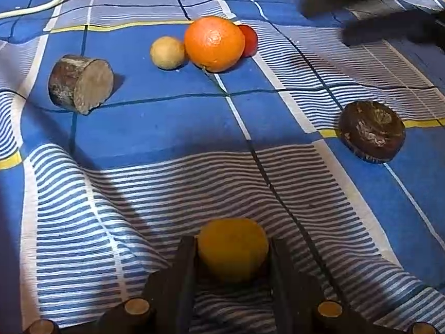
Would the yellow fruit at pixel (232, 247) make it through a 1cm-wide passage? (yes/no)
No.

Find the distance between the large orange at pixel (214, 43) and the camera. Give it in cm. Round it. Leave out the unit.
19

